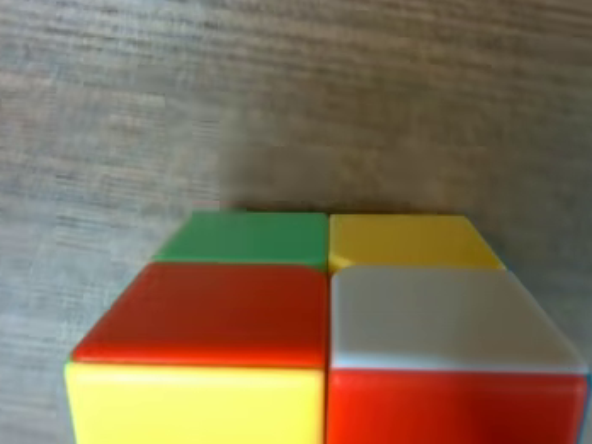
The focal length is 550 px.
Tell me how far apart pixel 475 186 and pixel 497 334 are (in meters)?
0.05

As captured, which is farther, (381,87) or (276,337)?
(381,87)

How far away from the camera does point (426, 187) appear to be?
0.344 feet

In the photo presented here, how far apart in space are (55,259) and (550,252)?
0.10 metres

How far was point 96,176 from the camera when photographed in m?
0.11

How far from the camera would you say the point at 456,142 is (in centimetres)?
10.2

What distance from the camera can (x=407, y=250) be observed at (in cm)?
8.4

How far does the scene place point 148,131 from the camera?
4.17 inches

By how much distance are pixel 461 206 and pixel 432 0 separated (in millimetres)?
38

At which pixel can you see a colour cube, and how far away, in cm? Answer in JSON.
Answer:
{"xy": [329, 380], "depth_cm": 5.5}

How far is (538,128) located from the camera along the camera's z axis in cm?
10.0

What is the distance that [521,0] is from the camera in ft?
0.31

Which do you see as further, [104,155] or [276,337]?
[104,155]

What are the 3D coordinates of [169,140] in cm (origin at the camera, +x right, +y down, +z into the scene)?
(-2.4, -1.5, 10.6)

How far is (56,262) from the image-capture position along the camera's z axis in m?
0.12

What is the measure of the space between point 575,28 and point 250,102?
0.06m

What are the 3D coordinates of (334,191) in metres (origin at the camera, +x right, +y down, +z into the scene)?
(0.008, -0.006, 0.106)
